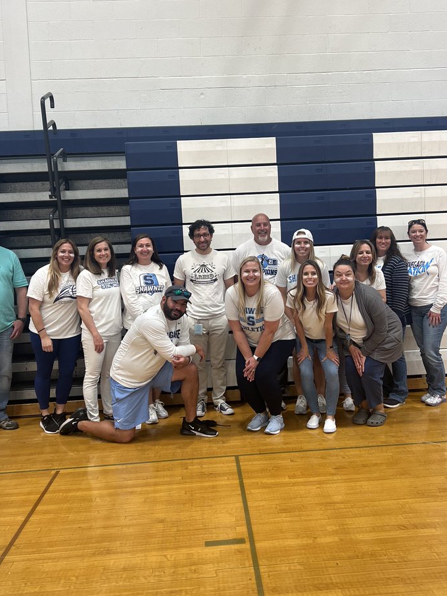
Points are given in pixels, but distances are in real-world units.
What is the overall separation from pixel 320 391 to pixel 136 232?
6.62ft

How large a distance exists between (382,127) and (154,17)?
2520 mm

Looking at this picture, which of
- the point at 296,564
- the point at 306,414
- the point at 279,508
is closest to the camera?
the point at 296,564

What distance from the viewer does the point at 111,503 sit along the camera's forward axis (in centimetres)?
326

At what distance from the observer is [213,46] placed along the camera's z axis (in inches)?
234

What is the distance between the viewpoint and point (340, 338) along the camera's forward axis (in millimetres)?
4385

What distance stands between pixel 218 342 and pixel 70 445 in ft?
4.32

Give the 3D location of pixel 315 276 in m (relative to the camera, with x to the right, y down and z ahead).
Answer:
(0.63, -0.14, 4.13)

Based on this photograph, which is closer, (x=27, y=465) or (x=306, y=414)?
(x=27, y=465)

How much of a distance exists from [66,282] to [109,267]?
33 centimetres

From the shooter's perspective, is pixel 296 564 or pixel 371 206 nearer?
pixel 296 564

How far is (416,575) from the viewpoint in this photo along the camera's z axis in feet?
7.88

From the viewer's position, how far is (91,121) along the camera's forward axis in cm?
598

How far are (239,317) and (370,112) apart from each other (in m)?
3.03

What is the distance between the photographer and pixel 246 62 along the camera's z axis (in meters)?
5.97

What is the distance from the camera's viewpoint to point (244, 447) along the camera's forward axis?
13.0ft

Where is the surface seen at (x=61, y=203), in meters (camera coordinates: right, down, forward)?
(-1.36, -0.80, 5.09)

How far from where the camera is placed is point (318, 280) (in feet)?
13.6

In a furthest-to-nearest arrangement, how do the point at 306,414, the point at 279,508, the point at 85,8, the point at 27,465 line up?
1. the point at 85,8
2. the point at 306,414
3. the point at 27,465
4. the point at 279,508

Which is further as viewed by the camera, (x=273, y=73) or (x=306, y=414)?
(x=273, y=73)

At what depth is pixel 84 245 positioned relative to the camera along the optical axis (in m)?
5.43

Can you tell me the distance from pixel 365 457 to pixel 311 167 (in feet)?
8.56

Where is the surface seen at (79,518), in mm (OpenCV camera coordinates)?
(-716, 1095, 3105)
